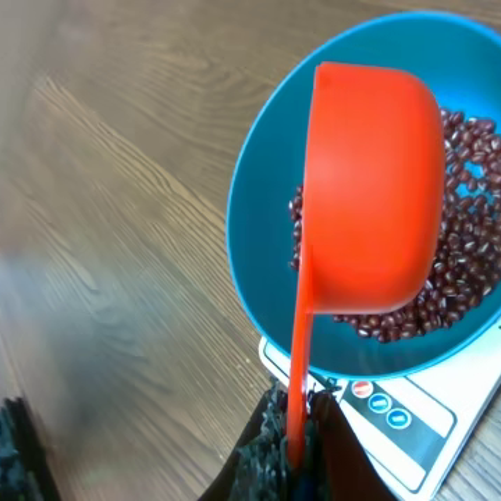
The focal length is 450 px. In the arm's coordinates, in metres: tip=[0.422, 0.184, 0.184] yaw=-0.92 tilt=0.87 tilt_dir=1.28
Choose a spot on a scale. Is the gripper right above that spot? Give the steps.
Scale: at (414, 412)
Where the gripper would land: (498, 381)
Gap right in the image: about -0.047 m
Gap up in the image: about -0.018 m
Image right, in the arm's axes = (cos(yaw), sin(yaw)) = (cos(-0.92), sin(-0.92)) = (0.606, -0.796)
Image up, in the arm's axes = (-sin(yaw), cos(yaw)) = (0.796, 0.606)
Move = gap right * image right + gap up * image up = -0.047 * (0.606, -0.796) + (-0.018) * (0.796, 0.606) = (-0.043, 0.027) m
New position = tip + move = (0.422, 0.184) + (-0.043, 0.027) = (0.379, 0.211) m
Length of the move = sqrt((-0.043)^2 + 0.027^2) = 0.051 m
Lined up (within 0.02 m)? 0.051 >= 0.02, so no
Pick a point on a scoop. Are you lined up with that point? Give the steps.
Scoop: at (376, 162)
Where the gripper would land: (498, 381)
Gap right in the image: about 0.019 m (measured in the arm's xy plane; from this camera angle, the point appears left of the landing spot)
Gap up in the image: about 0.052 m
Image right, in the arm's axes = (cos(yaw), sin(yaw)) = (cos(-0.92), sin(-0.92)) = (0.606, -0.796)
Image up, in the arm's axes = (-sin(yaw), cos(yaw)) = (0.796, 0.606)
Move = gap right * image right + gap up * image up = 0.019 * (0.606, -0.796) + 0.052 * (0.796, 0.606) = (0.053, 0.016) m
New position = tip + move = (0.422, 0.184) + (0.053, 0.016) = (0.475, 0.200) m
Length of the move = sqrt(0.053^2 + 0.016^2) = 0.055 m
Lined up (within 0.02 m)? 0.055 >= 0.02, so no
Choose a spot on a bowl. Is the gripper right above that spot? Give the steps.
Bowl: at (432, 43)
Where the gripper would land: (498, 381)
Gap right in the image: about 0.000 m
Gap up in the image: about 0.155 m
Image right, in the arm's axes = (cos(yaw), sin(yaw)) = (cos(-0.92), sin(-0.92)) = (0.606, -0.796)
Image up, in the arm's axes = (-sin(yaw), cos(yaw)) = (0.796, 0.606)
Move = gap right * image right + gap up * image up = 0.000 * (0.606, -0.796) + 0.155 * (0.796, 0.606) = (0.123, 0.094) m
New position = tip + move = (0.422, 0.184) + (0.123, 0.094) = (0.545, 0.278) m
Length of the move = sqrt(0.123^2 + 0.094^2) = 0.155 m
Lined up (within 0.02 m)? 0.155 >= 0.02, so no
